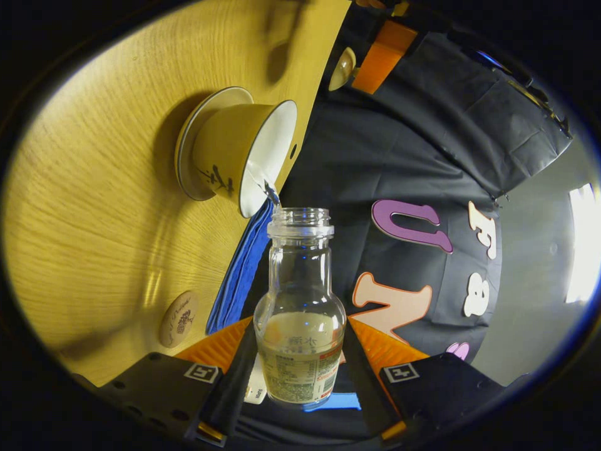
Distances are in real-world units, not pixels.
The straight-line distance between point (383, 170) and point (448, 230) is 0.461 metres.
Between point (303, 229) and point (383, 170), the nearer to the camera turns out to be point (303, 229).
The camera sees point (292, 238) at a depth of 0.105 metres.
